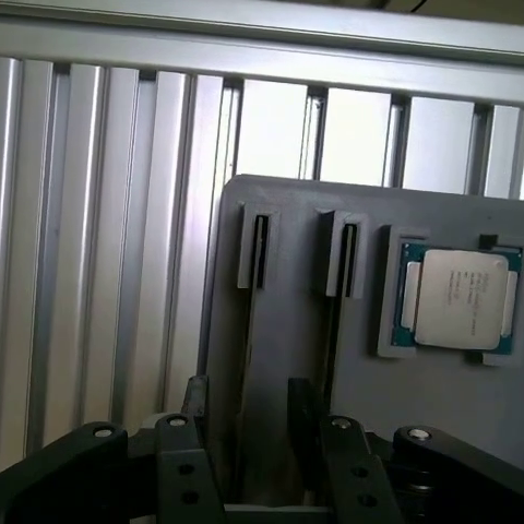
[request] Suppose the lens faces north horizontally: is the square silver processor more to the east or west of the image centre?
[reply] east
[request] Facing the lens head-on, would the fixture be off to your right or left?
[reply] left
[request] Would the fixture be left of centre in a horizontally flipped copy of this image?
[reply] yes
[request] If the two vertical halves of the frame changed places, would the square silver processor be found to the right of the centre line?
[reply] no
